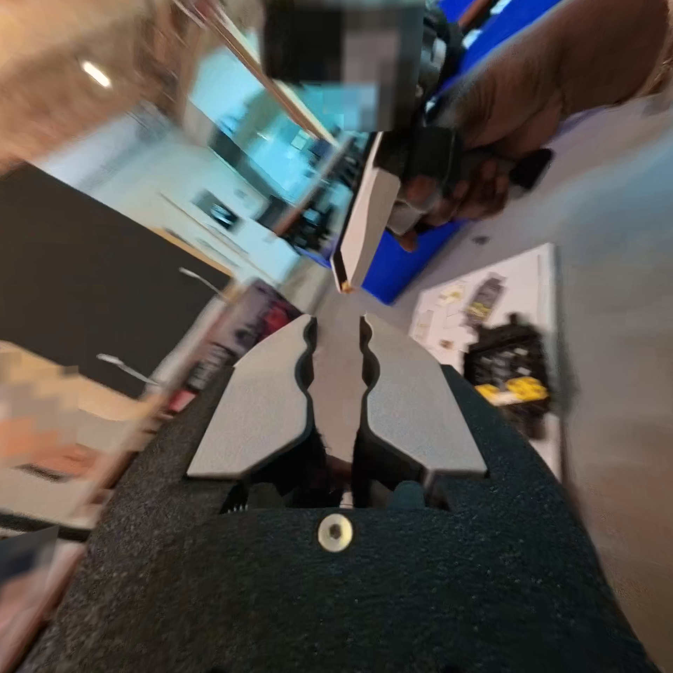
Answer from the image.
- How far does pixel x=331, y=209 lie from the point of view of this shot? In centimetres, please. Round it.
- 288 cm
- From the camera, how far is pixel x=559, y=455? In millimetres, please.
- 155 mm
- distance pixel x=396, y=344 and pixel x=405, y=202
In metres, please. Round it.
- 0.08 m
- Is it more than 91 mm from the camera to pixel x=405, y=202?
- yes
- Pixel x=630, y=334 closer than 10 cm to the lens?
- no
